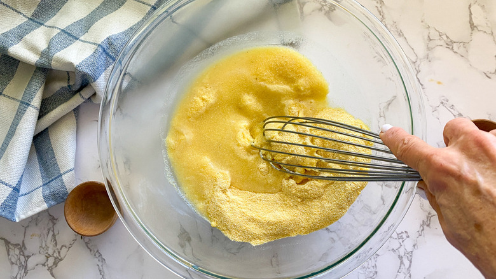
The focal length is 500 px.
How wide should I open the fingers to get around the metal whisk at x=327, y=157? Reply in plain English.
5.4 cm, roughly.

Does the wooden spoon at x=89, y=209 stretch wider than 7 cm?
No.

